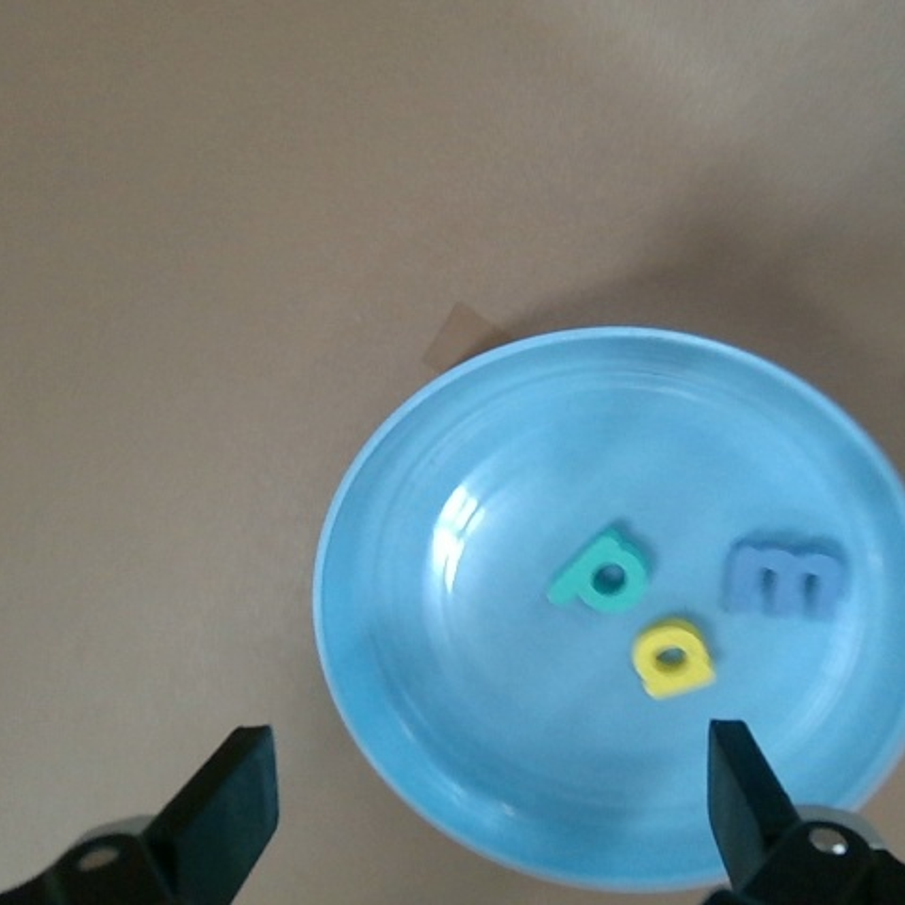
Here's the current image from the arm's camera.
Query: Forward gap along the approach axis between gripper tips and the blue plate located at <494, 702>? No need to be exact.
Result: That'd be 4 inches.
